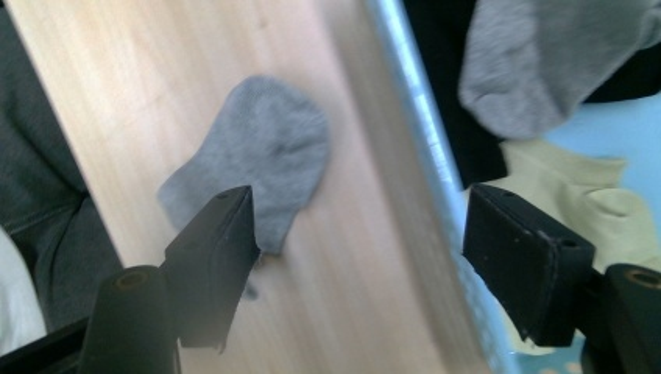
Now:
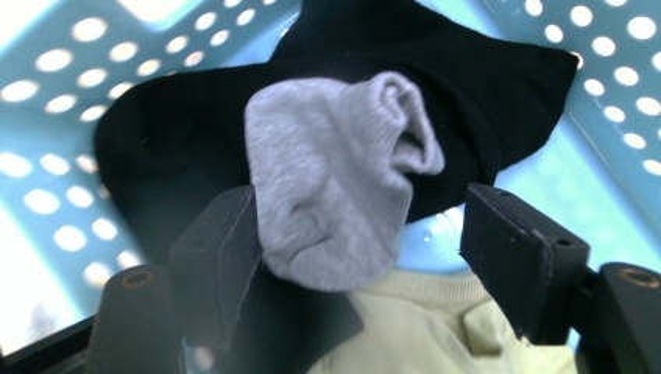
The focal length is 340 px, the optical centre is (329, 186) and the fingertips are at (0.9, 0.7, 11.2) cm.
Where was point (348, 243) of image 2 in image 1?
[519, 105]
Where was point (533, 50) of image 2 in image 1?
out of view
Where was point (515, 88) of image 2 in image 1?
out of view
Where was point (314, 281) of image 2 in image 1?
[488, 121]
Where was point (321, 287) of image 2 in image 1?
[494, 128]
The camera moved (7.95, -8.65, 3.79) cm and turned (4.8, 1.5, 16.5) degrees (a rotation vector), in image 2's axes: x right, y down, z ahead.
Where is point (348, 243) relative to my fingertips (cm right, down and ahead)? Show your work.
Same point in image 1: (519, 105)
Lens distortion: small
Corrected for the turn = (519, 105) rotated by (-4.8, -1.5, -16.5) degrees = (478, 88)
Parallax in y = 88 − 243 = -155 px
Pixels from centre = 88 − 186 = -98 px
Depth = (focal length × move down − pixels from centre × move ahead) ÷ parallax = (340 × (-8.65) − (-98) × 3.79) ÷ (-155) = (-2941 − (-371.42)) ÷ (-155) = -2569.58 ÷ (-155) = 16.6 cm
Right of the camera = (x − centre x) × depth ÷ focal length = (348 − 329) × 16.6 ÷ 340 = 0.9 cm
Down from the camera = (y − centre y) × depth ÷ focal length = (243 − 186) × 16.6 ÷ 340 = 2.8 cm
Offset = (right, down, depth) − fingertips = (0.9, 2.8, 16.6) − (0.9, 0.7, 11.2) = (0.0, 2.1, 5.4) cm
Between the fingers? no
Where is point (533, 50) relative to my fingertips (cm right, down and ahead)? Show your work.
Same point in image 1: out of view, so can't triangulate
Estimated depth ≈ 15.3 cm
Right of the camera = (x − centre x) × depth ÷ focal length = (533 − 329) × 15.3 ÷ 340 = 9.2 cm
Down from the camera = (y − centre y) × depth ÷ focal length = (50 − 186) × 15.3 ÷ 340 = -6.1 cm
Offset = (right, down, depth) − fingertips = (9.2, -6.1, 15.3) − (0.9, 0.7, 11.2) = (8.3, -6.8, 4.1) cm
Between the fingers? no
